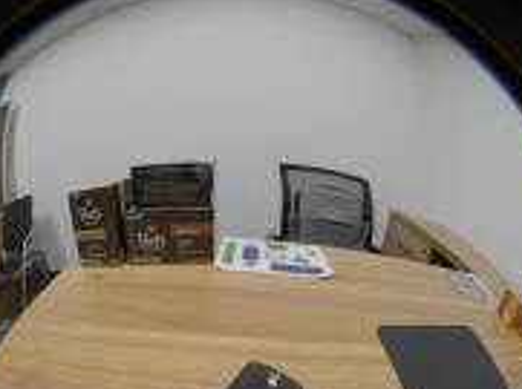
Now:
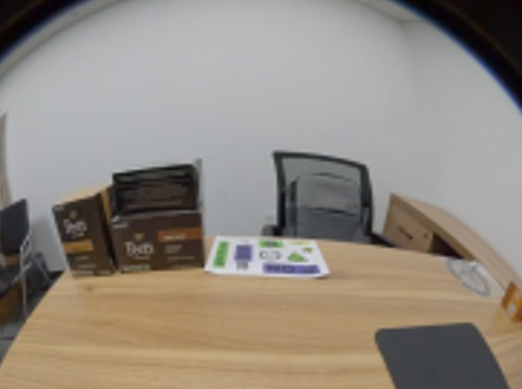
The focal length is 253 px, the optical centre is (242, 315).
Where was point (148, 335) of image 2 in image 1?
[157, 320]
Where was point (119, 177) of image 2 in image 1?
[137, 170]
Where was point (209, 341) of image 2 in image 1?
[218, 327]
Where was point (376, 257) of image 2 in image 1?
[376, 264]
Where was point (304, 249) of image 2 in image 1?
[308, 252]
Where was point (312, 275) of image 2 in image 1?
[316, 275]
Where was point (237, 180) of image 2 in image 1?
[242, 191]
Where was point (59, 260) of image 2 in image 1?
[59, 260]
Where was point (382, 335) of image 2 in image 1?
[384, 330]
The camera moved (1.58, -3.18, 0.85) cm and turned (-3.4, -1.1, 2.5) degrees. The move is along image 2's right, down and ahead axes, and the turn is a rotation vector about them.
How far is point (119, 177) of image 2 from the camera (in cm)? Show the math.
In image 1: (137, 170)
Lens distortion: too large to triangulate
Depth by eye ≈ 30.2 cm
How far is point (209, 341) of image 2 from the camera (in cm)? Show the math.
In image 1: (218, 327)
Lens distortion: small
Without the rotation = (218, 327) rotated by (3.4, 1.1, -2.5) degrees = (223, 313)
Parallax in y = 313 − 341 = -28 px
Pixels from centre = 313 − 315 = -2 px
Depth = (focal length × move down − pixels from centre × move ahead) ÷ parallax = (253 × (-3.18) − (-2) × 0.85) ÷ (-28) = (-804.54 − (-1.7)) ÷ (-28) = -802.84 ÷ (-28) = 28.7 cm
